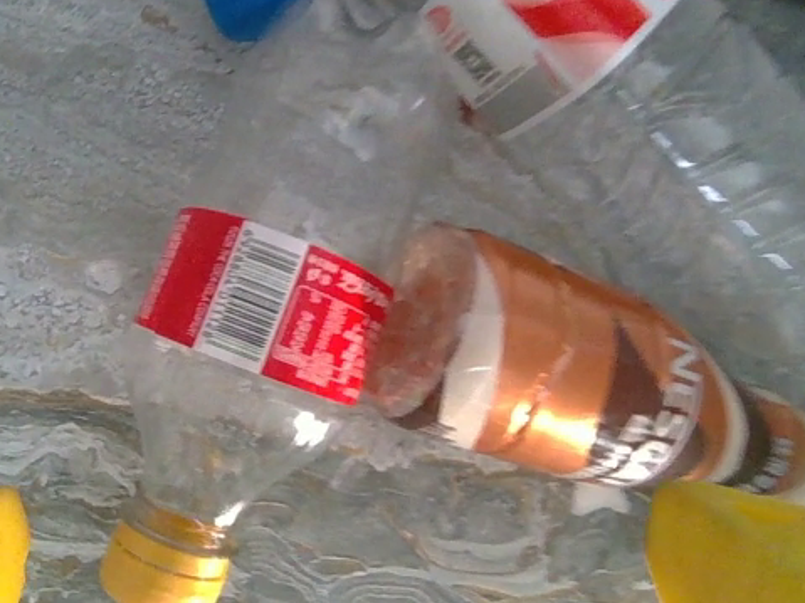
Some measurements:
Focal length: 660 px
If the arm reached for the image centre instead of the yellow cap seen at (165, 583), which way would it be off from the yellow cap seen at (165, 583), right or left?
right
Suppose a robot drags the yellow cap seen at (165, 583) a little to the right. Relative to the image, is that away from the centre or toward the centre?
toward the centre
